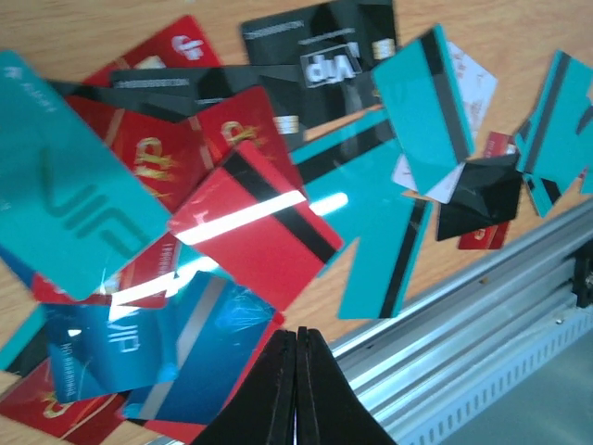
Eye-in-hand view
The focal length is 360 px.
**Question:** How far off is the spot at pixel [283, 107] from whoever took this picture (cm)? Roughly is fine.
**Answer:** 17 centimetres.

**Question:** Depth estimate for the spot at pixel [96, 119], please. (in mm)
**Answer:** 141 millimetres from the camera.

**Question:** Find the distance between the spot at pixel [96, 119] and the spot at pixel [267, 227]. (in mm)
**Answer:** I get 89 millimetres.

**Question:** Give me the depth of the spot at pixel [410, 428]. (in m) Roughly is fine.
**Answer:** About 0.29 metres from the camera.

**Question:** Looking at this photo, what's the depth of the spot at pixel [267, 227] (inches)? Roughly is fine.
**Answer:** 7 inches.

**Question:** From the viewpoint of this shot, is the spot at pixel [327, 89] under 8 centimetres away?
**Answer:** no

